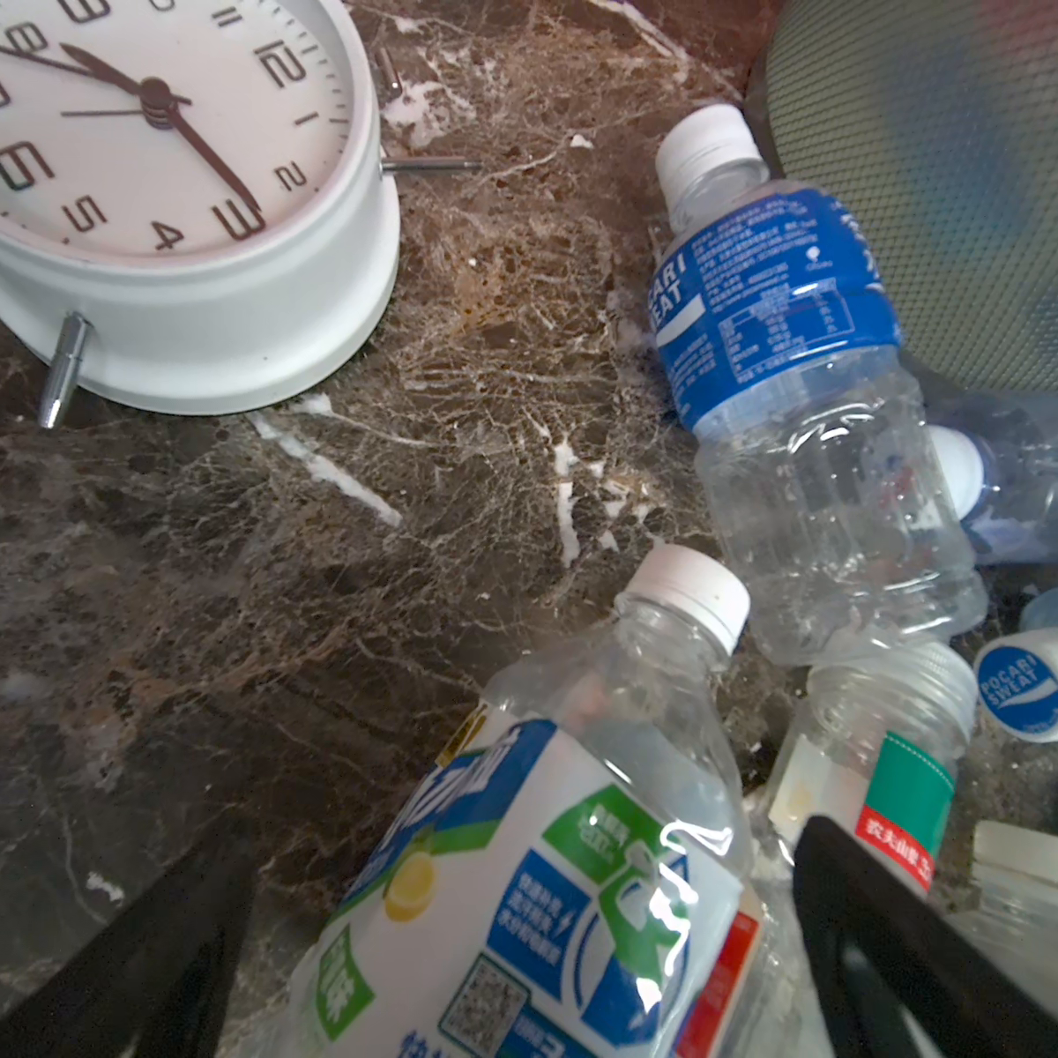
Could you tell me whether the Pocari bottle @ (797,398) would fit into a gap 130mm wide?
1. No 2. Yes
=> 2
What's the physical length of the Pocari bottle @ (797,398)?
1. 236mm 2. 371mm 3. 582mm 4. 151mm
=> 4
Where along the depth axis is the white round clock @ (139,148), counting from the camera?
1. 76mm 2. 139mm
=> 2
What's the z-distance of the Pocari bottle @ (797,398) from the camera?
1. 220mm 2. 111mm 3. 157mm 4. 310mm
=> 3
